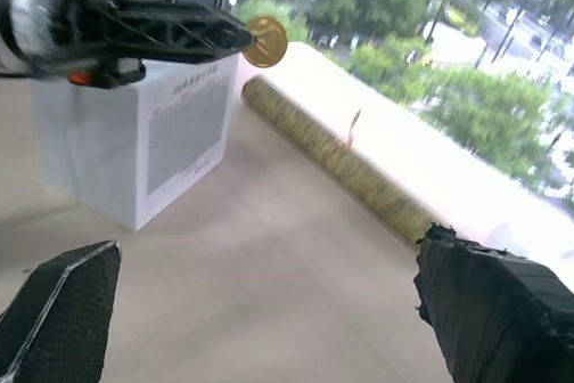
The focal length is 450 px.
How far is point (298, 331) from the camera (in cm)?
34.9
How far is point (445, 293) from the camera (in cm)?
8.9
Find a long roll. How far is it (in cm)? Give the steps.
Location: (345, 165)
Edges: (325, 171), (348, 143)
Span in the image = sqrt((348 - 325)^2 + (171 - 143)^2) = 36 px
Physical span: about 3.9 cm
Distance = focal length * physical span / span in the image = 450 * 3.9 / 36 = 48.8 cm
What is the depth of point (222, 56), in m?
0.204
